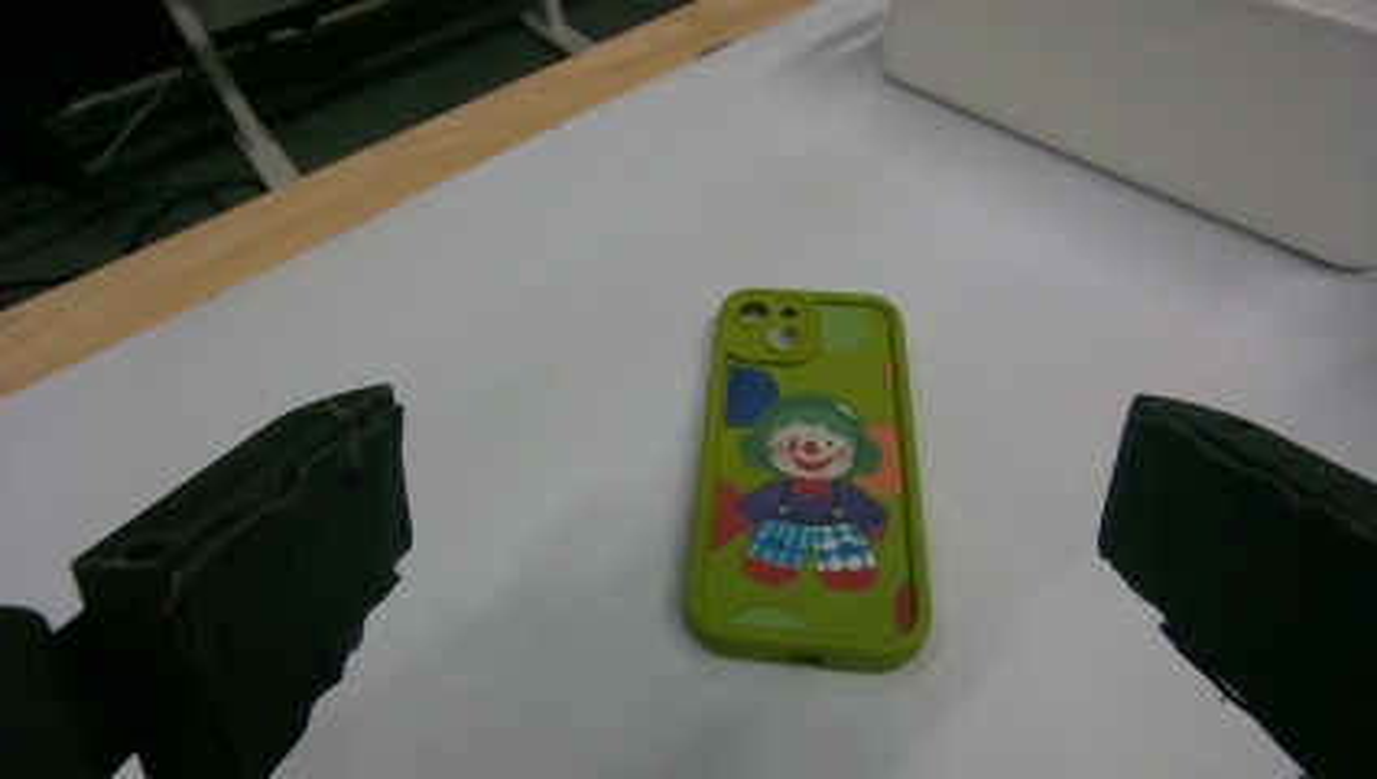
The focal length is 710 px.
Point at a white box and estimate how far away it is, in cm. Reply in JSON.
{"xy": [1206, 95], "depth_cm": 30.0}
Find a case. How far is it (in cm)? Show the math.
Location: (810, 559)
Edges: (699, 480), (917, 480)
Apparent size = 917 - 699 = 218 px
Physical size ≈ 7.4 cm
Distance from the camera = focal length × physical size / apparent size = 710 × 7.4 / 218 = 24.1 cm
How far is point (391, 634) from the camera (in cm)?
22.8
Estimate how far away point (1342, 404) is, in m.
0.265
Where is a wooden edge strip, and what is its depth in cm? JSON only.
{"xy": [144, 287], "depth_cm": 36.8}
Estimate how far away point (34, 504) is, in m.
0.264
